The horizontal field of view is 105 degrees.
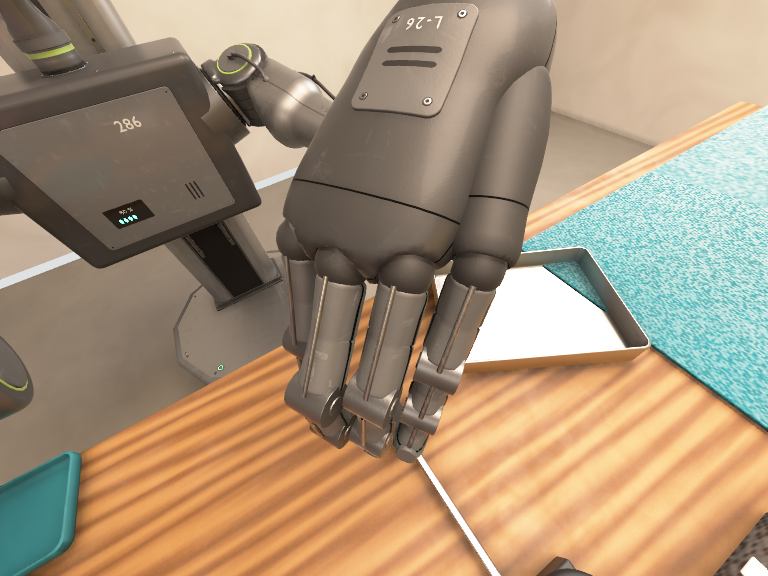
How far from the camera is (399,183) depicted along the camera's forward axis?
9.1cm

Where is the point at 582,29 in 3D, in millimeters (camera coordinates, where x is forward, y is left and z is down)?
(1904, -1290, -1680)

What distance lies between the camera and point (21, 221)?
1599 mm

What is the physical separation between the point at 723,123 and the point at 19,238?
116.27 inches

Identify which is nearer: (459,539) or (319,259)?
(319,259)

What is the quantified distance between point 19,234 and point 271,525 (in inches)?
94.52

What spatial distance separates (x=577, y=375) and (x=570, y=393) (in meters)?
0.03

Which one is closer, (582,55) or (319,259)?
(319,259)

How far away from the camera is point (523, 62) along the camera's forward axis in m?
0.09

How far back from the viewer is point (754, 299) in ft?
1.21

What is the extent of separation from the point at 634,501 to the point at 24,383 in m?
0.60

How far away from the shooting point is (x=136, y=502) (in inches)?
12.07

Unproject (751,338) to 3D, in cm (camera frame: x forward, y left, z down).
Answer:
(33.9, -42.5, 5.8)

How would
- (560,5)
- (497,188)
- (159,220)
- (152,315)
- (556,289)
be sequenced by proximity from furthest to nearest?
(560,5) > (152,315) > (159,220) > (556,289) > (497,188)

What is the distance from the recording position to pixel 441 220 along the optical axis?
90 mm

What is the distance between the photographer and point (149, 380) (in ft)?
3.94

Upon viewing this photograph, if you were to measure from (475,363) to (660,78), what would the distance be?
2405 mm

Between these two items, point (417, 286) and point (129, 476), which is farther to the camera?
point (129, 476)

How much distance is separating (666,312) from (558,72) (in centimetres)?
256.4

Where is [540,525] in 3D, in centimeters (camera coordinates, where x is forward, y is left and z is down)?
(26.3, -14.0, 21.3)

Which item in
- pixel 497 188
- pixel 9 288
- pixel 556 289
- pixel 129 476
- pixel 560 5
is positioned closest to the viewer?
pixel 497 188

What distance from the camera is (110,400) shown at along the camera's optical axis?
1.17 meters

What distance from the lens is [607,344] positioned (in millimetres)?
356
